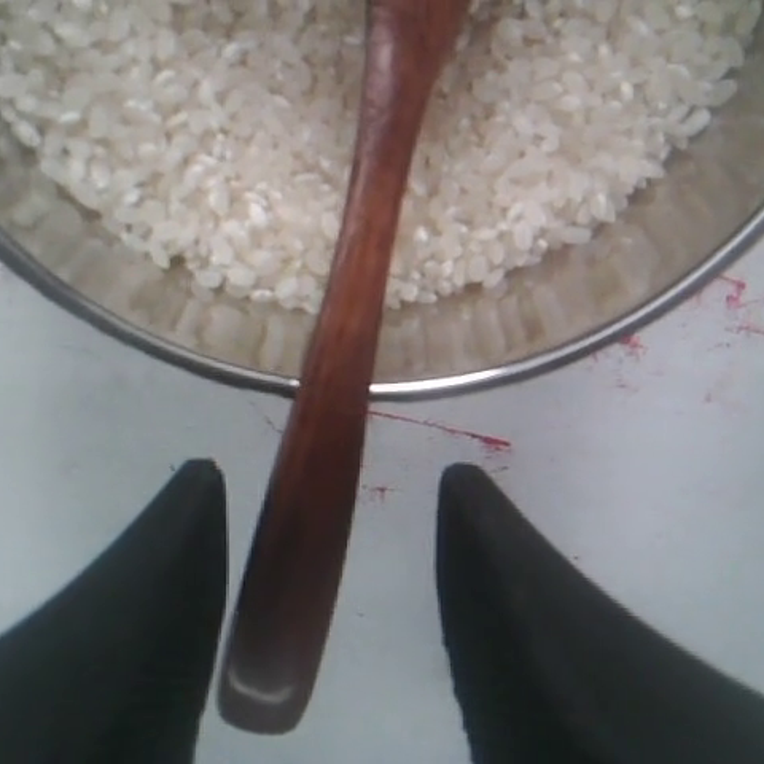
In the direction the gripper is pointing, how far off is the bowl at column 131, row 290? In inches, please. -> ~0.9 inches.
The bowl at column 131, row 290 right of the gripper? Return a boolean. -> False
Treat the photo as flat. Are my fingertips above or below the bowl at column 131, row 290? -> Below.
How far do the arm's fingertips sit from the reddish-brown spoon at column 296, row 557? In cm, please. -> ~1.1 centimetres.
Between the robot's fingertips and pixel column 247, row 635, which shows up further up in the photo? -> The robot's fingertips.
